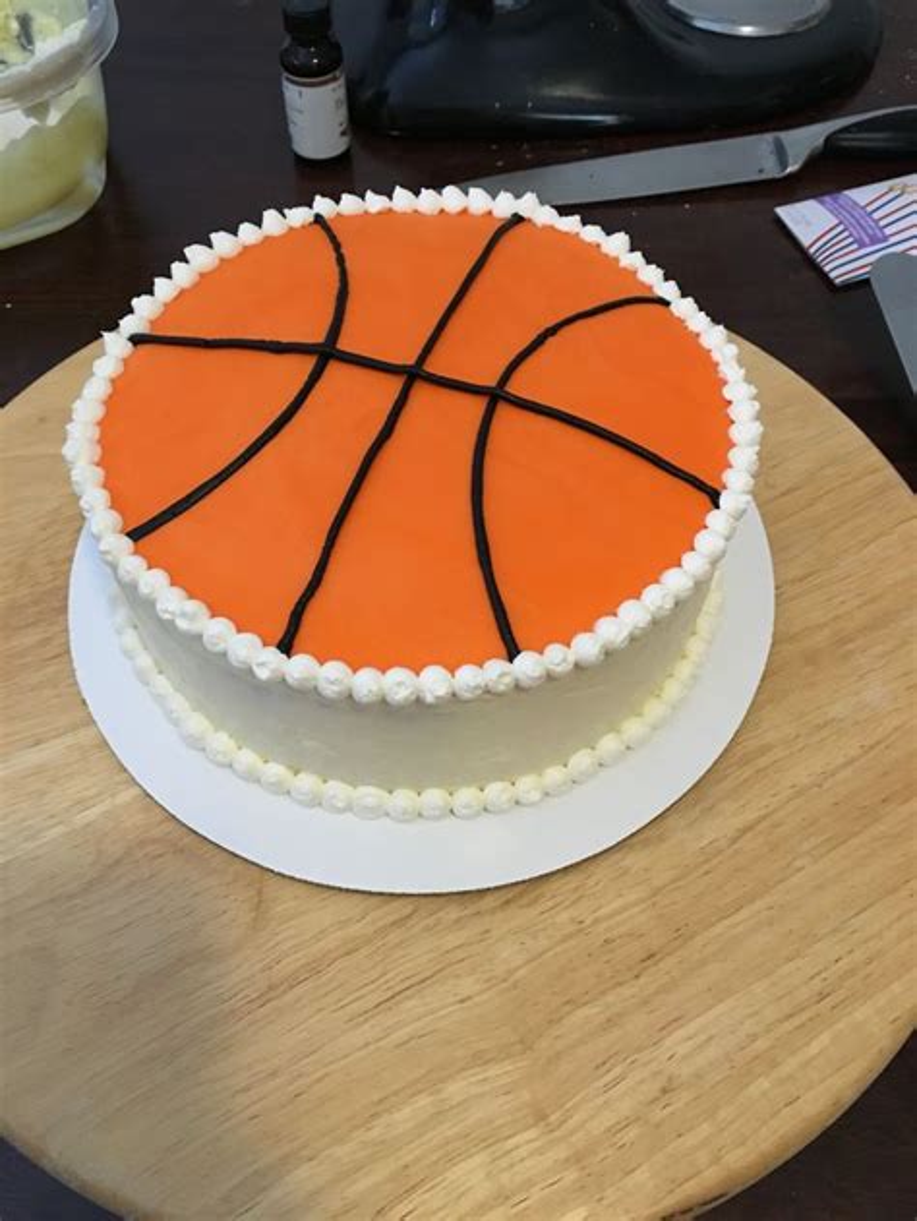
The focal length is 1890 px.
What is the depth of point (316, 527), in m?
0.602
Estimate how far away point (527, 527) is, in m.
0.605
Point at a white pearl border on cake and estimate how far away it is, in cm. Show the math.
Position in the image: (411, 680)
Edges: (74, 471), (753, 476)
Size in pixels = √((753 − 74)² + (476 − 471)²) = 679 px
True size ≈ 22.1 cm
Distance = focal length × true size ÷ size in pixels = 1890 × 22.1 ÷ 679 = 61.5 cm
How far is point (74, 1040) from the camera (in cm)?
59.8
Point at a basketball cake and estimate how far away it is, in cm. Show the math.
Position in the image: (413, 496)
Edges: (82, 502), (749, 490)
Size in pixels = √((749 − 82)² + (502 − 490)²) = 667 px
True size ≈ 22.1 cm
Distance = focal length × true size ÷ size in pixels = 1890 × 22.1 ÷ 667 = 62.6 cm
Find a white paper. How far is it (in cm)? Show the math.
Position in the image: (447, 836)
Edges: (134, 773), (726, 744)
Size in pixels = √((726 − 134)² + (773 − 744)²) = 593 px
True size ≈ 20.5 cm
Distance = focal length × true size ÷ size in pixels = 1890 × 20.5 ÷ 593 = 65.3 cm
